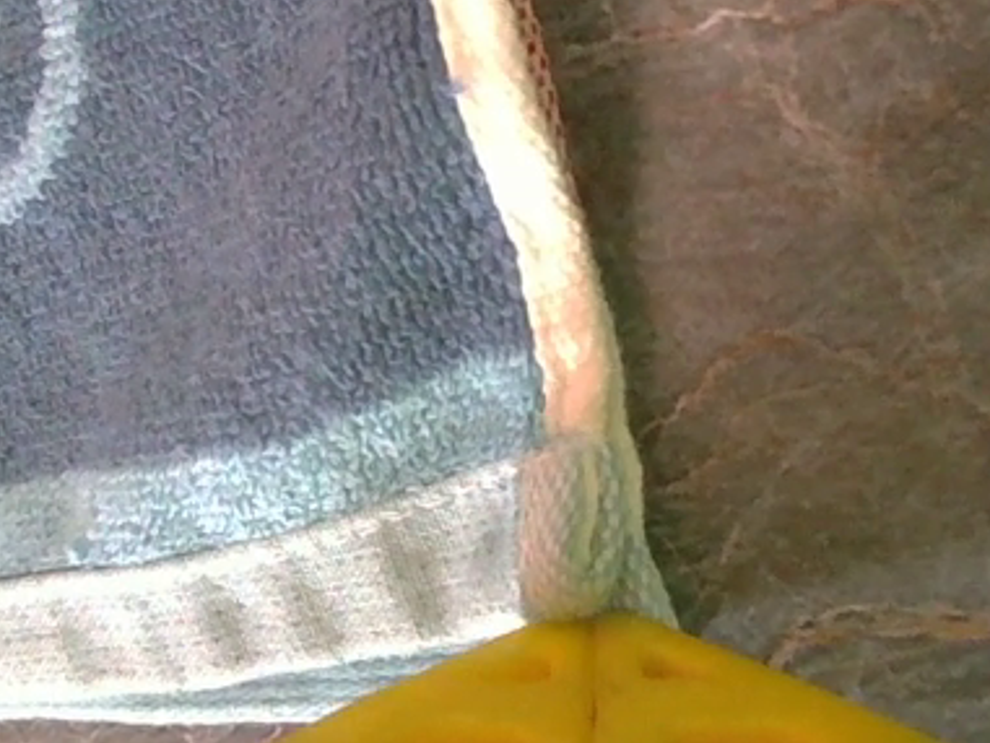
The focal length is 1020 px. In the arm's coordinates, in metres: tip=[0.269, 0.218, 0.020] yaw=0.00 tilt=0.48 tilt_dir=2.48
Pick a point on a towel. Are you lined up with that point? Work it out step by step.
Towel: pixel (190, 380)
Going straight down, the gripper lands at: (613, 649)
Offset right in the image: about -0.045 m
Offset up in the image: about 0.023 m
Image right, in the arm's axes = (cos(yaw), sin(yaw)) = (cos(0.00), sin(0.00)) = (1.000, 0.000)
Image up, in the arm's axes = (-sin(yaw), cos(yaw)) = (0.000, 1.000)
Move = offset right * image right + offset up * image up = -0.045 * (1.000, 0.000) + 0.023 * (0.000, 1.000) = (-0.045, 0.023) m
Goal = tip + move = (0.269, 0.218) + (-0.045, 0.023) = (0.224, 0.241) m
Distance to move = sqrt((-0.045)^2 + 0.023^2) = 0.051 m
Lined up (within 0.02 m)? 0.051 >= 0.02, so no
